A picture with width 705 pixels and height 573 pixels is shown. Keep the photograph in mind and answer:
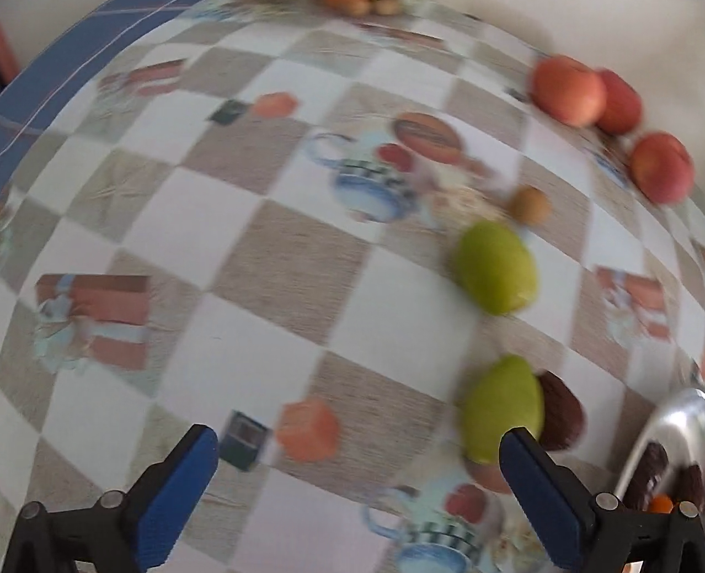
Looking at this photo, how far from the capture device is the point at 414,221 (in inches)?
7.22

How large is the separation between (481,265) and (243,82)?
20.3 cm

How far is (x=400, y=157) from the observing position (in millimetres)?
196

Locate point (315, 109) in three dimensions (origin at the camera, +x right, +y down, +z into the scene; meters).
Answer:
(-0.024, -0.118, 0.202)

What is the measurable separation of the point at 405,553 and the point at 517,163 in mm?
247

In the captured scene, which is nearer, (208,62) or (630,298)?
(630,298)

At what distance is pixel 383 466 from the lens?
13.9 cm

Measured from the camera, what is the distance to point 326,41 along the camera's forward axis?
9.14 inches

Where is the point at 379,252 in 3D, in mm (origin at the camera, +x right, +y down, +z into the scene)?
(14, -18, 175)

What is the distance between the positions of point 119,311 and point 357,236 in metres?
0.132

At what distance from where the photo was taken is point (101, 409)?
5.06 inches

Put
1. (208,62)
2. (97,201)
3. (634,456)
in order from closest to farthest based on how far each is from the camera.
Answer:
(634,456), (97,201), (208,62)

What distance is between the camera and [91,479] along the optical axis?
115 millimetres

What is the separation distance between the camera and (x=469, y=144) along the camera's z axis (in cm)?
20.7

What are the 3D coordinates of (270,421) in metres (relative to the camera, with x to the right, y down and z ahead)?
(-0.037, 0.059, 0.139)

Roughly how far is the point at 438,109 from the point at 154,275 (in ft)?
0.690

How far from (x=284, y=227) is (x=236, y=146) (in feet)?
0.219

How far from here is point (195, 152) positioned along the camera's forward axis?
0.183 m

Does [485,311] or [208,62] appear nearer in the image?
[485,311]

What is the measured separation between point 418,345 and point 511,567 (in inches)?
5.58

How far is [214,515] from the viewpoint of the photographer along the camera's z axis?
120mm

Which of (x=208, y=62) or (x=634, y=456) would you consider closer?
(x=634, y=456)

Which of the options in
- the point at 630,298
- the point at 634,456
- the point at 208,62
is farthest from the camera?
the point at 208,62
